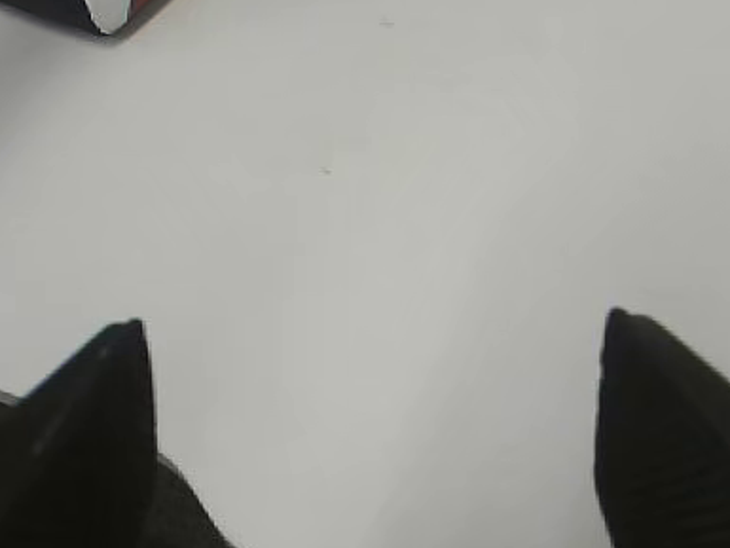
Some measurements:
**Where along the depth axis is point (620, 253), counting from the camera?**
approx. 39.1 centimeters

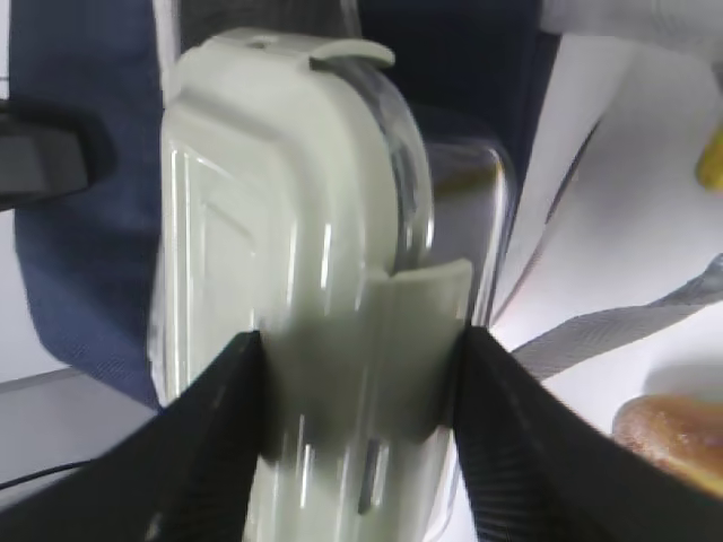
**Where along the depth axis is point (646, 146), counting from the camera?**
approx. 26.3 centimeters

